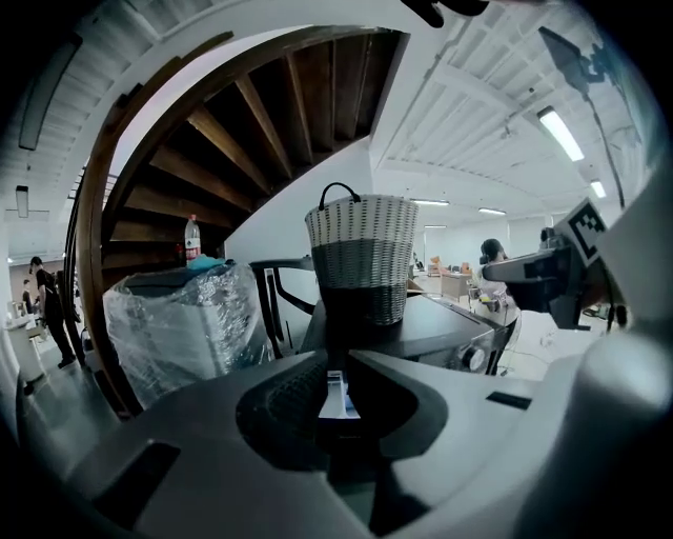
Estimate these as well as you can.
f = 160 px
> Given the surface at (422, 328) and the surface at (437, 152), return the one closer to the camera.
surface at (422, 328)
> Given the surface at (419, 344) and the surface at (357, 235), return the one closer to the camera.
surface at (419, 344)
> Given the surface at (451, 190) and the surface at (366, 153), return the one closer to the camera.
surface at (366, 153)
> Estimate the distance between the camera and the surface at (415, 142). Answer in metres. No need to be exact. Number only.
1.7
> Can you measure the surface at (419, 344) to the surface at (357, 235), in metres? No need to be exact. Number only.
0.4
> Say how far the surface at (415, 142) is from the surface at (437, 152). Answer in metres. No need to be exact. Number only.
0.5
